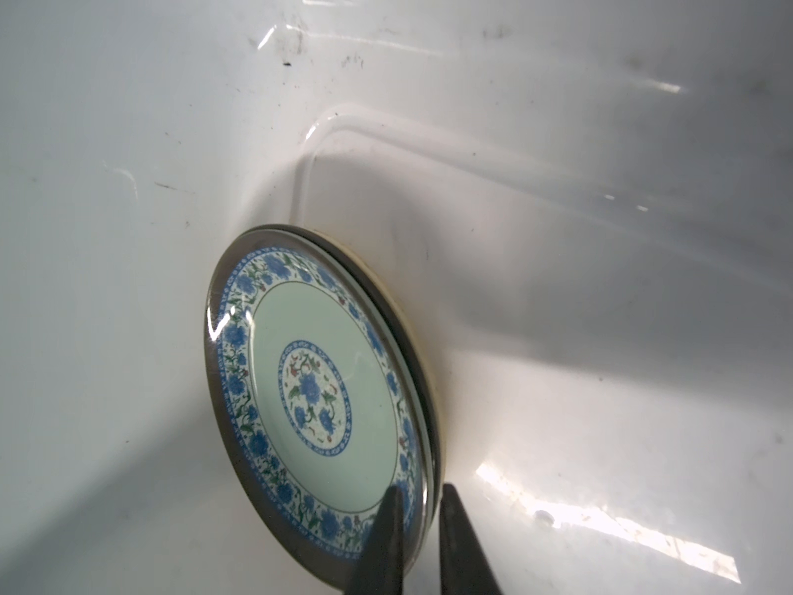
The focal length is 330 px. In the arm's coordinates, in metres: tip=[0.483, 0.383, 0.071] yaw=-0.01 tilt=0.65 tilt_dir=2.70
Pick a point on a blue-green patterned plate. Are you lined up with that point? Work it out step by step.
Blue-green patterned plate: pixel (312, 402)
Spot straight below the gripper: (476, 430)
Error right in the image ≈ -0.070 m
Error up in the image ≈ 0.000 m
Image right, in the arm's axes = (cos(yaw), sin(yaw)) = (cos(-0.01), sin(-0.01)) = (1.000, -0.010)
Image up, in the arm's axes = (-sin(yaw), cos(yaw)) = (0.010, 1.000)
Move = error right * image right + error up * image up = -0.070 * (1.000, -0.010) + 0.000 * (0.010, 1.000) = (-0.070, 0.001) m
Target = tip + move = (0.483, 0.383) + (-0.070, 0.001) = (0.413, 0.384) m
Length of the move = sqrt((-0.070)^2 + 0.001^2) = 0.070 m
Lined up (within 0.02 m)? 0.070 >= 0.02, so no
